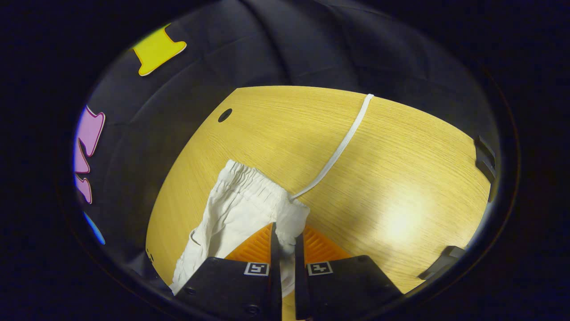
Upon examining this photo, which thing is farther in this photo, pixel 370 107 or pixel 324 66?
pixel 324 66

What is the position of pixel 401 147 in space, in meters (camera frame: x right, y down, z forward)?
(0.131, -0.021, 0.121)

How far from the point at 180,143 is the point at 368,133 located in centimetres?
50.3

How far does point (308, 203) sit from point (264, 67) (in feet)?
1.811

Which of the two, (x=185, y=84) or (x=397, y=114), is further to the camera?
(x=185, y=84)

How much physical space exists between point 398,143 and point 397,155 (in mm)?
18

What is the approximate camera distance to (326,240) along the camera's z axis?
10.2 cm

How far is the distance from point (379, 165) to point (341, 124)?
79 mm

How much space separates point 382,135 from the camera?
0.138m

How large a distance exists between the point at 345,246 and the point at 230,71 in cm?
59.0

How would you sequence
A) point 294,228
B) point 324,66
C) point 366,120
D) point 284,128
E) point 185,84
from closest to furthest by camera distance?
point 294,228
point 366,120
point 284,128
point 185,84
point 324,66

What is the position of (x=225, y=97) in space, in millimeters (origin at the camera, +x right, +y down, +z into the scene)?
(-220, -271, 430)

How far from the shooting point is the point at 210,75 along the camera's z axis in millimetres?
329

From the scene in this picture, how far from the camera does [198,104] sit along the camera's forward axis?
36.2 cm

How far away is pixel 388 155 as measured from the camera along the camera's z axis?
0.412 feet

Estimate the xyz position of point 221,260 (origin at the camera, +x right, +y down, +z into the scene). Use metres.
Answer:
(-0.042, 0.071, 0.065)

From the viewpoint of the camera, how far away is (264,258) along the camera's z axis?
0.080 metres

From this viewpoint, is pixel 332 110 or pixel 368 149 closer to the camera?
pixel 368 149

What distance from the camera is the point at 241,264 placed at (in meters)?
0.064

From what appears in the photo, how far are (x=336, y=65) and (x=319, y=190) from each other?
0.523 metres

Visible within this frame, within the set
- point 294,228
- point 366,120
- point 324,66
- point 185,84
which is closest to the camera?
point 294,228

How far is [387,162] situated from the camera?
123mm

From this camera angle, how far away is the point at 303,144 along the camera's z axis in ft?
0.592
